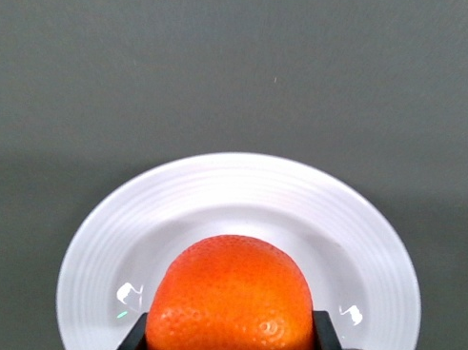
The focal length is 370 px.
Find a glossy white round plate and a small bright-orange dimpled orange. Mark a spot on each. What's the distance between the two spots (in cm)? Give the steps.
Glossy white round plate: at (280, 201), depth ≈ 20.7 cm
Small bright-orange dimpled orange: at (230, 328), depth ≈ 11.8 cm
Gap across the image ≈ 4.7 cm
Depth gap = 20.7 - 11.8 = 8.9 cm
Total distance = √(gap across the image² + depth gap²) = √(4.7² + 8.9²) = 10.1 cm
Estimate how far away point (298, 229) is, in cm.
21.9
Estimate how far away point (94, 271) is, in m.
0.22
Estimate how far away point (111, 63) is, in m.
0.21
